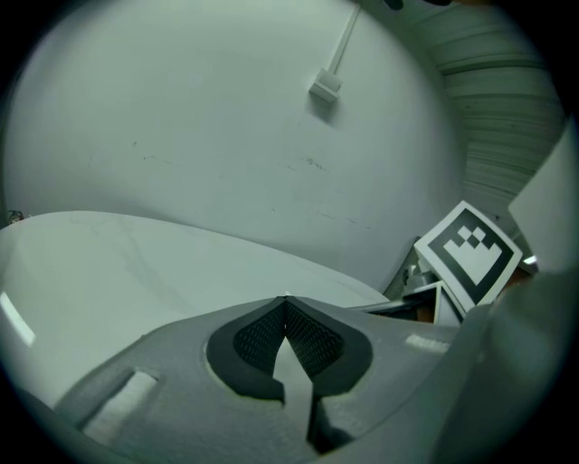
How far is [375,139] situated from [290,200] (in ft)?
1.497

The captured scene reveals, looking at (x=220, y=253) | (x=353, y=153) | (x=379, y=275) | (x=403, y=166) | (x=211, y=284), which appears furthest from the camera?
(x=379, y=275)

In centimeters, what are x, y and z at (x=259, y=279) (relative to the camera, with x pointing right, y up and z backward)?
(-6.6, -11.5, -30.3)

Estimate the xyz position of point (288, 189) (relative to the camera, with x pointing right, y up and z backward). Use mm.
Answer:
(2, 134, -444)

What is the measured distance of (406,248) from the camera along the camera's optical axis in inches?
31.52

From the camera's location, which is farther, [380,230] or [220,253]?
[380,230]

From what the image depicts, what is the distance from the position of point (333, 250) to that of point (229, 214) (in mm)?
450

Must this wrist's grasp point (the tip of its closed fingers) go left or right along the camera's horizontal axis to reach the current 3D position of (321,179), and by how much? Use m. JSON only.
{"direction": "right", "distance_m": 0.113}

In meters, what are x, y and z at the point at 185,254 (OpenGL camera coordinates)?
(-0.240, -0.057, -0.275)

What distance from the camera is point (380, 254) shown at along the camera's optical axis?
0.712 metres

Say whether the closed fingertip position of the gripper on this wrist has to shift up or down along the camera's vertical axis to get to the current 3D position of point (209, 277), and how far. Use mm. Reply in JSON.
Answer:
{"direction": "down", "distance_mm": 44}

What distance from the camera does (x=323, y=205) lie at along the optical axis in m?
0.498

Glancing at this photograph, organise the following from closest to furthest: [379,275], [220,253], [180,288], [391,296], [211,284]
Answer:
[180,288], [211,284], [220,253], [379,275], [391,296]

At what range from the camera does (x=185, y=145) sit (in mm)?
314

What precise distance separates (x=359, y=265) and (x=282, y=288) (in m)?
0.557

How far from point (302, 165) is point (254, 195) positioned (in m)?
0.186

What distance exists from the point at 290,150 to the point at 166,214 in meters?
0.459

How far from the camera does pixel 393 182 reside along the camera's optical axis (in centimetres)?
55.6

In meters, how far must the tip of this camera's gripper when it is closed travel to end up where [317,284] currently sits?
0.288

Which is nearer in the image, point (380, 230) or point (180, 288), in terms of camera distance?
point (180, 288)

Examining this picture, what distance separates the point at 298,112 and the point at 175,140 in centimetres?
39.1

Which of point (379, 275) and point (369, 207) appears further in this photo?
point (379, 275)

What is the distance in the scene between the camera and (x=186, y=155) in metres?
0.325

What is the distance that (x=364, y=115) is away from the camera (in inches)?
15.90

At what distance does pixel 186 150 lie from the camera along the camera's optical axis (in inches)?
12.62

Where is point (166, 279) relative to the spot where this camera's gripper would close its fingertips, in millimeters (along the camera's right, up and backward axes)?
(-228, -37, -83)

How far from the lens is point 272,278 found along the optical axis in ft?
1.066
